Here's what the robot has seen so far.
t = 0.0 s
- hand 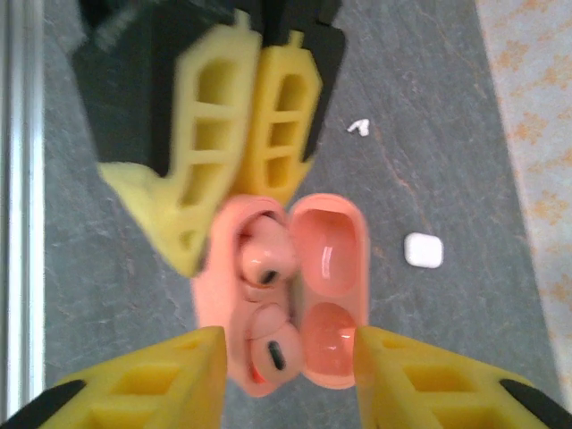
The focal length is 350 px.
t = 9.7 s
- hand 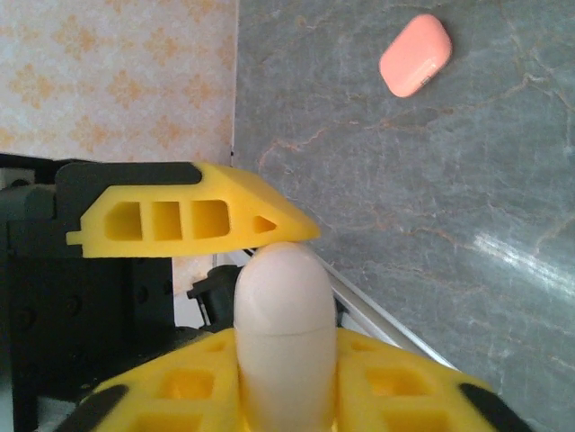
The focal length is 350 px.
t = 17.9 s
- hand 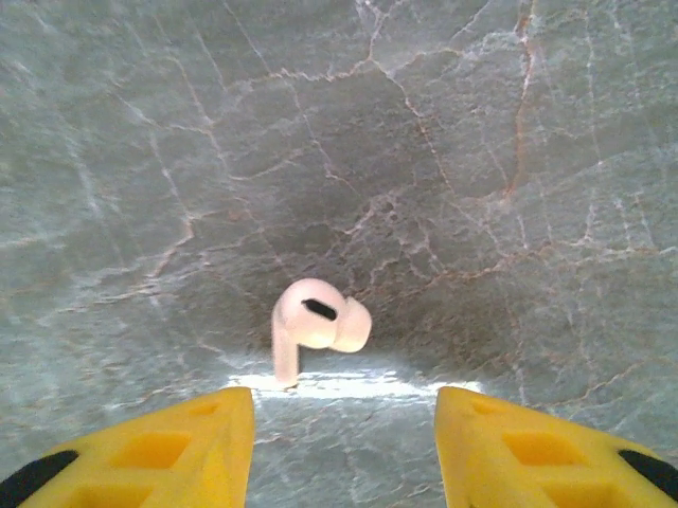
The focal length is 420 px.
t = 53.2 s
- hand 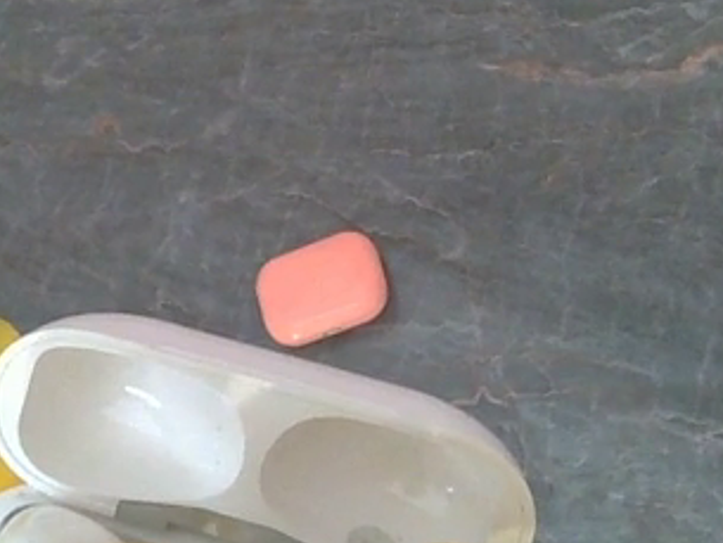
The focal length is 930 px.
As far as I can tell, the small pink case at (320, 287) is 0.424 m from the camera.
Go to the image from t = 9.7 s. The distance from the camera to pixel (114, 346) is 0.132 m.
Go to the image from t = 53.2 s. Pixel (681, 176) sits 0.414 m from the camera.
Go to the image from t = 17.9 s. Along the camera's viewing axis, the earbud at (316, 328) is 0.104 m out.
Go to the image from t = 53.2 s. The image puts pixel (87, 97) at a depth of 0.543 m.
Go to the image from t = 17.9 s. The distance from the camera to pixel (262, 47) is 0.092 m.
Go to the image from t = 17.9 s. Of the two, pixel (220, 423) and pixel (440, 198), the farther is pixel (440, 198).
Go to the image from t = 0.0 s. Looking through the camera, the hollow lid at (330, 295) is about 0.098 m away.
